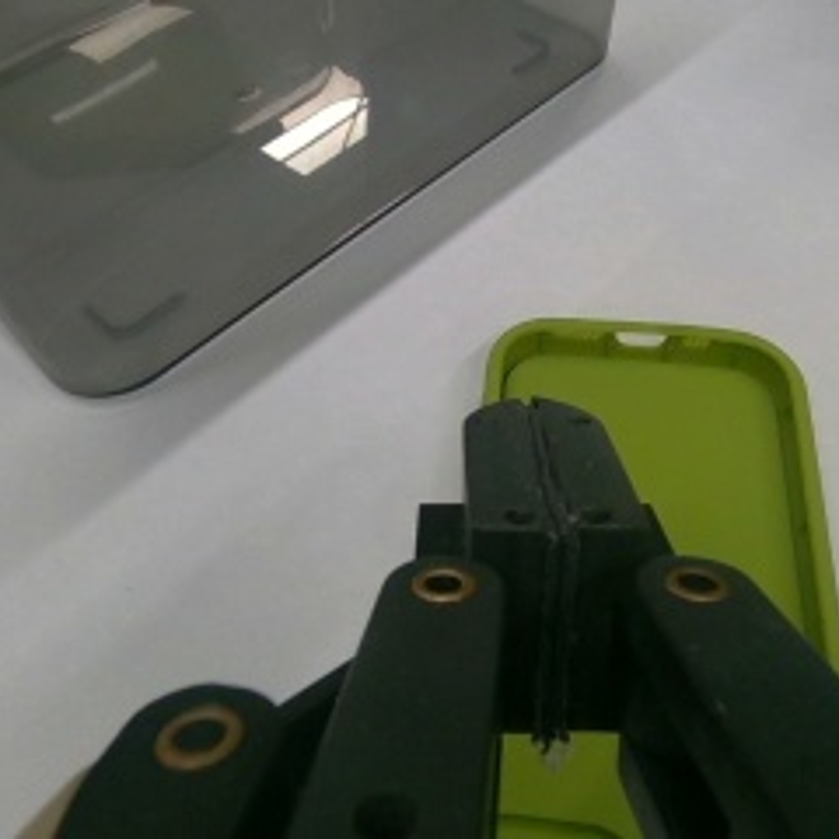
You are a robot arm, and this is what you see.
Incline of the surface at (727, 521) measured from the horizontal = 1°
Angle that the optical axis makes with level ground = 57°
